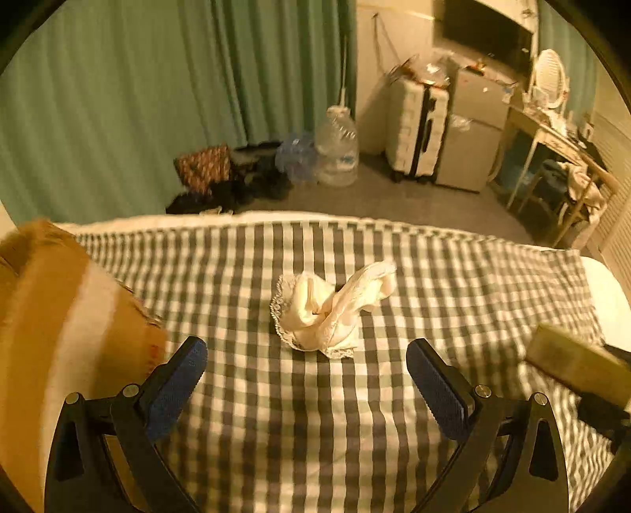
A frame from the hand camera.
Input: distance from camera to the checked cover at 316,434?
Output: Maybe 15.1 centimeters.
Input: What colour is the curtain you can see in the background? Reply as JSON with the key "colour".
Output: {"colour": "green"}
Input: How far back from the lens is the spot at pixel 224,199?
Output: That's 116.4 centimeters.
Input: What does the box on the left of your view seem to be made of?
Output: Cardboard
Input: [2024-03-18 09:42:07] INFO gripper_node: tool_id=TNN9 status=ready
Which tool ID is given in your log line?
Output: TNN9
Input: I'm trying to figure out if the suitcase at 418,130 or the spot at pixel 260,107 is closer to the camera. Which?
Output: Closer: the suitcase at 418,130
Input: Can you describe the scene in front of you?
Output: I'm looking down at a bed-like surface with a checked cover, where a crumpled pale cloth with a lacy edge lies between the gripper's dark fingers. A brown cardboard box is on the left. Behind the surface are a curtain, a large plastic bottle, a suitcase, and a small table with a mirror and a chair.
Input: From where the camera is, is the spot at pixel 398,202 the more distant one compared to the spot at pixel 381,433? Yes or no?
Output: yes
